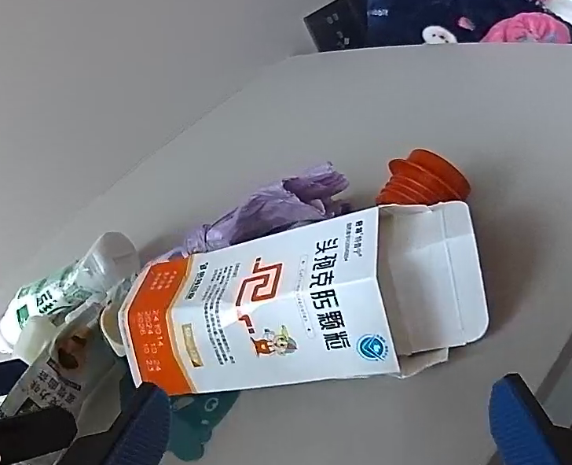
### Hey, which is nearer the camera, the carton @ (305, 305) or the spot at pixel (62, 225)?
carton @ (305, 305)

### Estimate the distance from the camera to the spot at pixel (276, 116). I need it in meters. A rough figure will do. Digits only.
0.47

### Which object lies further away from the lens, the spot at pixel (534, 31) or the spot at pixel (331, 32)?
spot at pixel (331, 32)

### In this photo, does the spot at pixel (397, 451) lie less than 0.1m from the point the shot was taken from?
No

